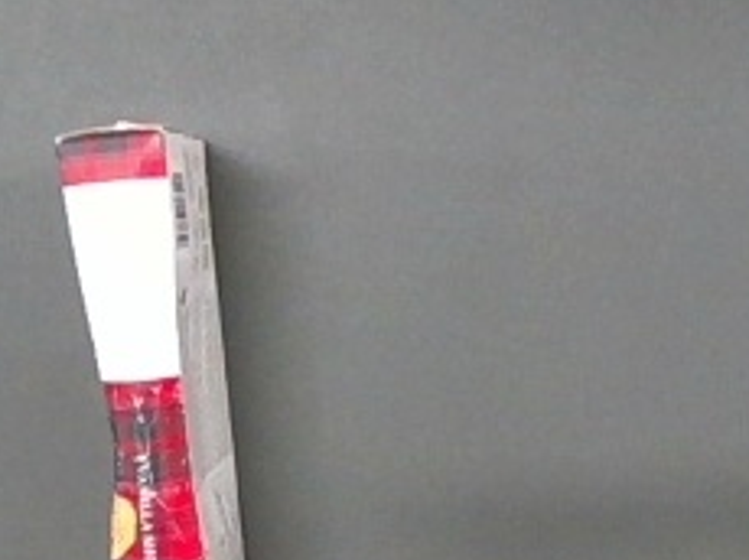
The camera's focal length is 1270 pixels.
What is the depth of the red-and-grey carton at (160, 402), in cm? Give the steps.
True size: about 4.9 cm
Endpoints: (107, 409), (230, 395)
Size in the image = sqrt((230 - 107)^2 + (409 - 395)^2) = 124 px
Distance from the camera = focal length * true size / size in the image = 1270 * 4.9 / 124 = 50.2 cm
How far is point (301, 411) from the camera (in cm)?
53.6
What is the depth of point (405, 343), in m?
0.530
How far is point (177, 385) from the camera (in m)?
0.456
